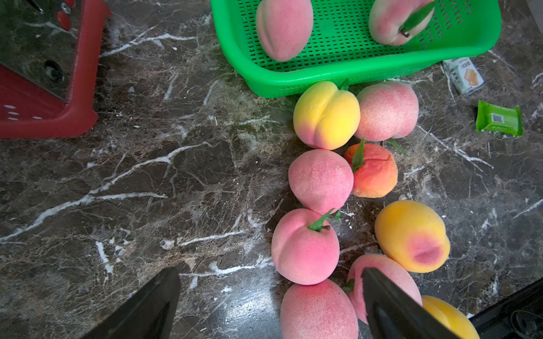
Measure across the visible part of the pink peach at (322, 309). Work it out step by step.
Real span ≈ 7.7 cm
Opposite edges: (280, 309), (353, 309)
Span in pixels = 353 - 280 = 73 px
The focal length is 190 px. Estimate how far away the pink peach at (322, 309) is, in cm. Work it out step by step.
Distance = focal length * real span / span in pixels = 190 * 7.7 / 73 = 20.0 cm
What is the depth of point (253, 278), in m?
0.251
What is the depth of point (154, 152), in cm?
25.4
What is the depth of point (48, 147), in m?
0.236
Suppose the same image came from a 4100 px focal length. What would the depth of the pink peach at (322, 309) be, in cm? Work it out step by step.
Distance = focal length * real span / span in pixels = 4100 * 7.7 / 73 = 432.5 cm
